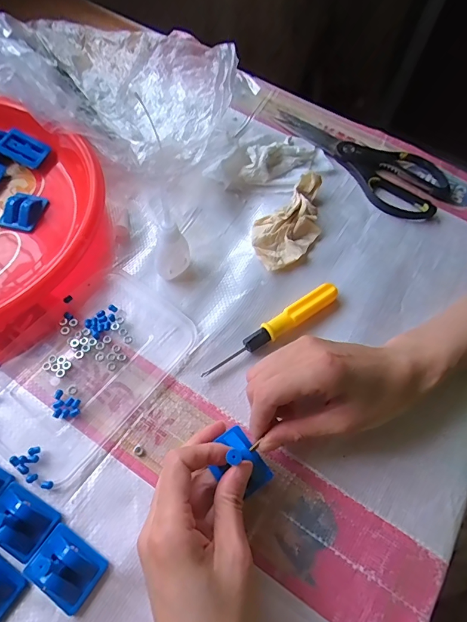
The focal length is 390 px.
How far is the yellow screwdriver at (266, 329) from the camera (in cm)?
34.4
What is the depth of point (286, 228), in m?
0.383
